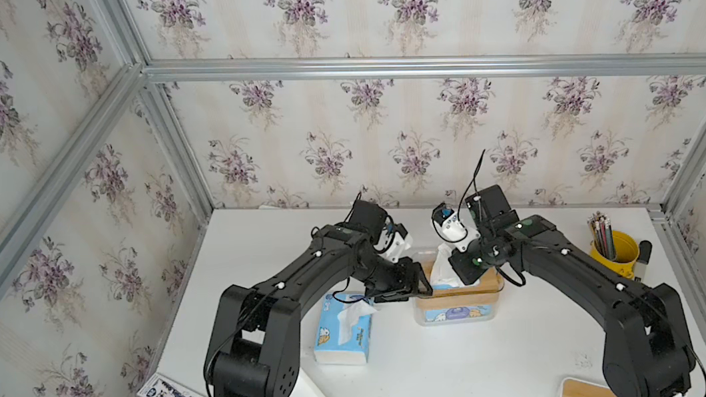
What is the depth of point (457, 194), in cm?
124.7
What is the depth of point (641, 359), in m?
0.554
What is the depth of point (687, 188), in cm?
121.0
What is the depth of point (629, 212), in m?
1.254
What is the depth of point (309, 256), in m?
0.666
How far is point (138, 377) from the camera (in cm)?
97.2
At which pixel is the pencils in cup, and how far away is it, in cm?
(600, 227), 97.0 cm
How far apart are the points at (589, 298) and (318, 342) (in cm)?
52.8
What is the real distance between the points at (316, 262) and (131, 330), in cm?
54.5
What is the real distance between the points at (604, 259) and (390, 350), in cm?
47.0
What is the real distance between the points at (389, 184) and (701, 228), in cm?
77.4
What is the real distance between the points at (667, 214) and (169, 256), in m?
1.230
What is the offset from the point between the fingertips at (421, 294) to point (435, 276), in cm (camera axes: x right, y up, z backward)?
3.0, 3.5, -2.9
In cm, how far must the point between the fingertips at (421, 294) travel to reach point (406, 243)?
10.7
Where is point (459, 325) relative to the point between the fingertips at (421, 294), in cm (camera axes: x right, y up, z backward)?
7.8, -6.7, -4.5
